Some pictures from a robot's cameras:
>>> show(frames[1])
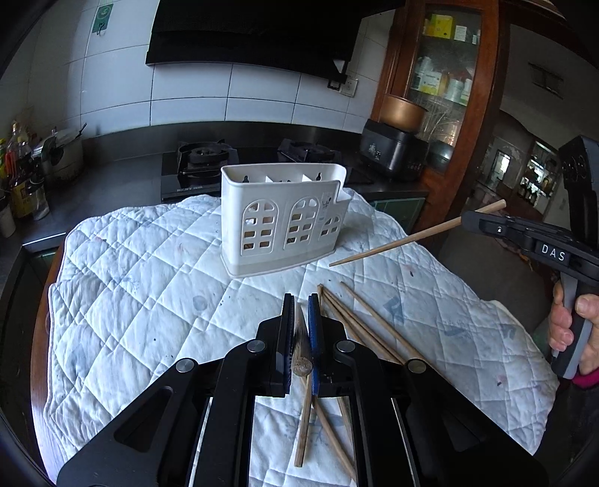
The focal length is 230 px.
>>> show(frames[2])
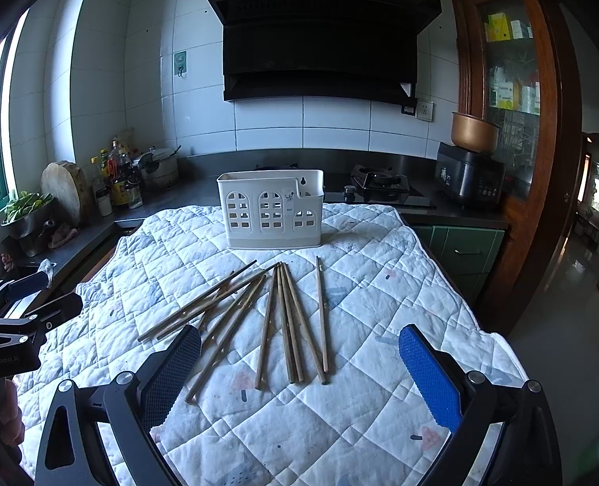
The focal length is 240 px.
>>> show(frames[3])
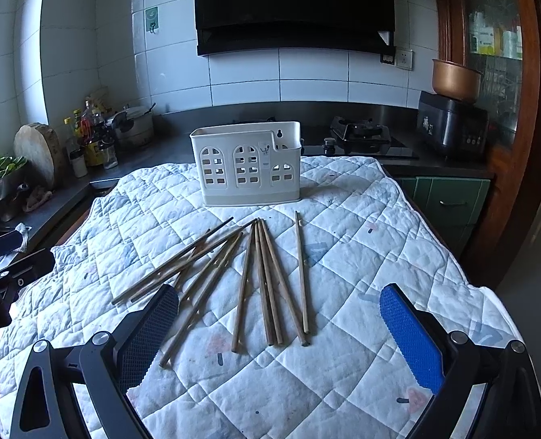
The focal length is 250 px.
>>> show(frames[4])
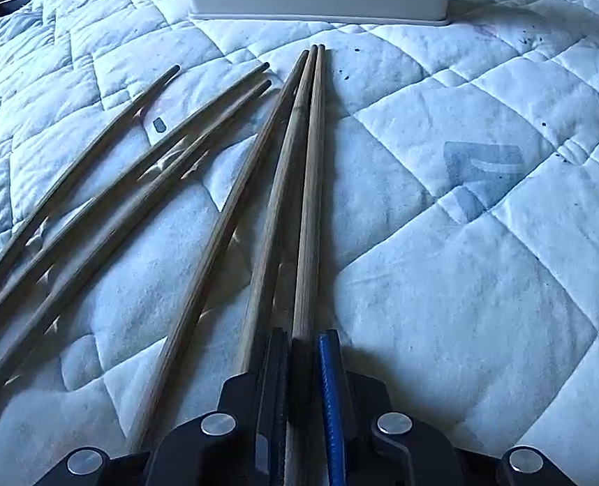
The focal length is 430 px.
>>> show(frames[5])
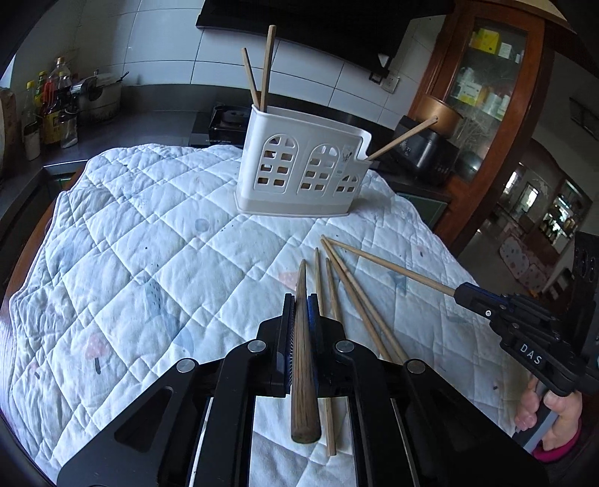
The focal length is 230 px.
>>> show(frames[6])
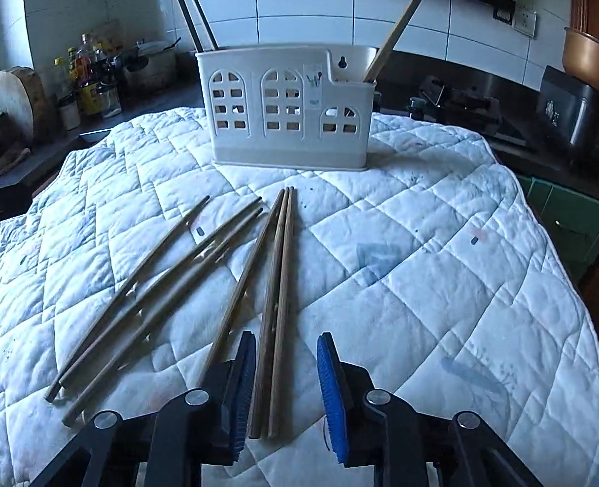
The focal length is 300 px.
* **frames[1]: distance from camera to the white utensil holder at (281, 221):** 29.4 centimeters
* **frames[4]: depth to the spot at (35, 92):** 24.4 centimeters
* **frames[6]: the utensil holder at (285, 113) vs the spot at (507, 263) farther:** the utensil holder at (285, 113)
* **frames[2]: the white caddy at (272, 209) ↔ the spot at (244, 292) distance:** 16.2 centimeters
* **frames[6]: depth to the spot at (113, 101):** 71.3 centimeters
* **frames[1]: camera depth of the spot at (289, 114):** 98.9 centimeters
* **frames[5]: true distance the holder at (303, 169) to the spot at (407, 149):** 82.3 centimeters
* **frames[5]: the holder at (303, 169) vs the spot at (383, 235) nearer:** the holder at (303, 169)
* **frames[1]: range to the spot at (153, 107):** 65.7 centimeters
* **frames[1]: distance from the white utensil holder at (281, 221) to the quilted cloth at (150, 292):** 20.5 centimeters
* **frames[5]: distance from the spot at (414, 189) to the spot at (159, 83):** 113.4 centimeters
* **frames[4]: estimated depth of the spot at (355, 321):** 13.4 centimeters
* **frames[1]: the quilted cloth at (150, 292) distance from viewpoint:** 25.8 centimeters
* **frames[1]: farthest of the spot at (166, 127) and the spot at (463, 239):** the spot at (463, 239)
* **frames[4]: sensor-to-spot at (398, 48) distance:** 23.6 centimeters
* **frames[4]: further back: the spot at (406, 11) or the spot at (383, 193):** the spot at (406, 11)
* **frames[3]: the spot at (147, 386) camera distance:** 18.6 centimeters
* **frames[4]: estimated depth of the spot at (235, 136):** 19.2 centimeters
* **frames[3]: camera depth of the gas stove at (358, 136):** 87.1 centimeters
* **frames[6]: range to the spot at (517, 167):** 52.5 centimeters
